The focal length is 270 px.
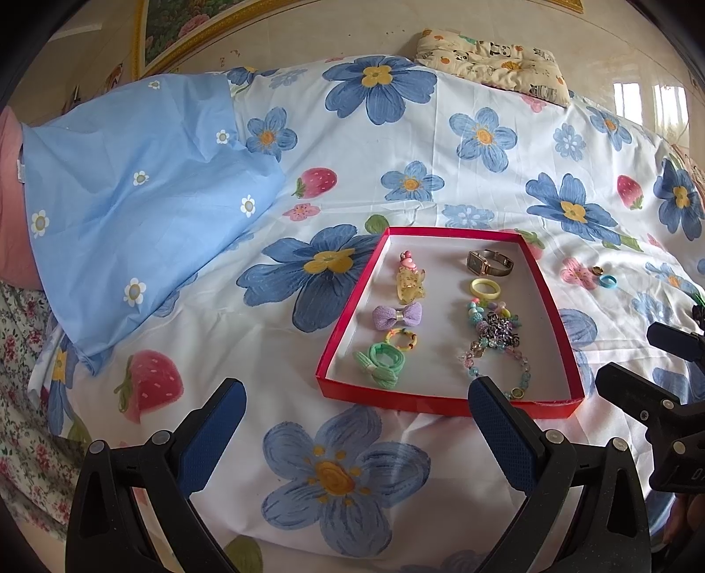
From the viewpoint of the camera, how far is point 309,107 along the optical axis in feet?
1.854

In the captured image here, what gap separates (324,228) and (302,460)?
437 millimetres

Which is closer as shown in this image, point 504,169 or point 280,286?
point 280,286

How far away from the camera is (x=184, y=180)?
486 millimetres

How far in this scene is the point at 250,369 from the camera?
10.45 inches

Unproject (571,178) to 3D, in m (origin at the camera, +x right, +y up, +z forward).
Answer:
(0.575, 0.330, 0.500)

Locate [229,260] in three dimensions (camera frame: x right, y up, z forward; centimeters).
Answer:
(-23.6, 7.7, 46.1)

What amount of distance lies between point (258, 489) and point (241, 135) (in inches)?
33.08

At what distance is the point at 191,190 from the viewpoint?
46.1cm

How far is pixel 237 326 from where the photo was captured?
0.319m

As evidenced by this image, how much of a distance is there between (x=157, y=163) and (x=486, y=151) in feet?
2.667

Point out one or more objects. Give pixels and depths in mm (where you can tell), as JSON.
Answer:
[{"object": "watch", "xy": [490, 263], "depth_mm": 342}, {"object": "purple bow", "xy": [397, 315], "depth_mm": 260}, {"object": "red shallow tray", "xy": [339, 339], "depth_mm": 245}, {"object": "gold ring", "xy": [597, 269]}, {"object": "green hair tie", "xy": [380, 363]}, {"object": "small patterned cushion", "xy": [489, 59]}]

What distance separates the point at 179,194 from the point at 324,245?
0.337 meters

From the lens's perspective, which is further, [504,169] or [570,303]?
[504,169]

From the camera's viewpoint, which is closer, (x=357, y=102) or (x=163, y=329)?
(x=163, y=329)

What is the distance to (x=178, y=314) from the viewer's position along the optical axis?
1.095 feet

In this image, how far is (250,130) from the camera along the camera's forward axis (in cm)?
62.8

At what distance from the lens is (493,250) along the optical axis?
1.181 feet
